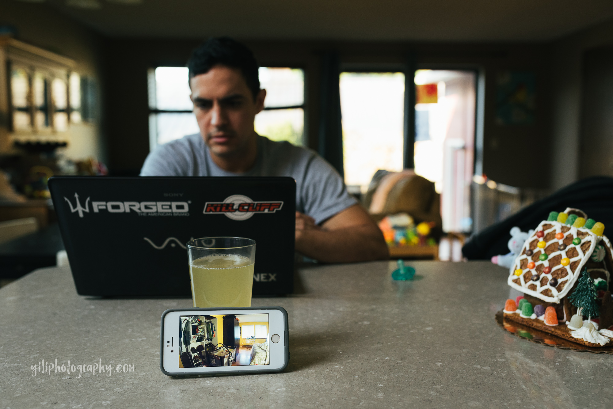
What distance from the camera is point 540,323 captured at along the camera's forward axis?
0.63 meters

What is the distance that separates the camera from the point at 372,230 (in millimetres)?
1250

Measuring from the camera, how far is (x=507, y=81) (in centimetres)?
579

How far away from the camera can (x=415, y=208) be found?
363cm

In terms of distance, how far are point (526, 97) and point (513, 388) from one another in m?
6.14

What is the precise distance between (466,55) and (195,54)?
5.16 metres

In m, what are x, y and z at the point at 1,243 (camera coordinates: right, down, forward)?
(-0.99, 0.13, 1.51)

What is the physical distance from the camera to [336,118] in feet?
18.4

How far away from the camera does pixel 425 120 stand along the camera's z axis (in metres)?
5.91

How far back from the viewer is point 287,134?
579 cm

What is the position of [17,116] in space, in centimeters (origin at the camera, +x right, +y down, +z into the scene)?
(-218, -66, 349)

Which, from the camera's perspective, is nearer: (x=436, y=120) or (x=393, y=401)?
(x=393, y=401)

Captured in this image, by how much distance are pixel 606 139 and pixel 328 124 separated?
9.81ft

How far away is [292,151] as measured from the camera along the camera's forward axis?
1.48m

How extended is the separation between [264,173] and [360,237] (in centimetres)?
41

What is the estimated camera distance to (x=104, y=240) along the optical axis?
0.74 meters

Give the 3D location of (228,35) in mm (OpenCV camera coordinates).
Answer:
(-875, -1909, 5211)

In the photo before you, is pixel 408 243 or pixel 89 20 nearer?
pixel 408 243

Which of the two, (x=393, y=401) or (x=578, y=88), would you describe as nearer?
(x=393, y=401)

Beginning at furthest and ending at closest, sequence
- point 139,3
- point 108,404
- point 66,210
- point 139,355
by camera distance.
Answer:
point 139,3 > point 66,210 > point 139,355 > point 108,404

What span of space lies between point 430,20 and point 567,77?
2.01 metres

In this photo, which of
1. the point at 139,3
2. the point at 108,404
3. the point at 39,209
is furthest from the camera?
the point at 139,3

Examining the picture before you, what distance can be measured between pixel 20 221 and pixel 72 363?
5.69 ft
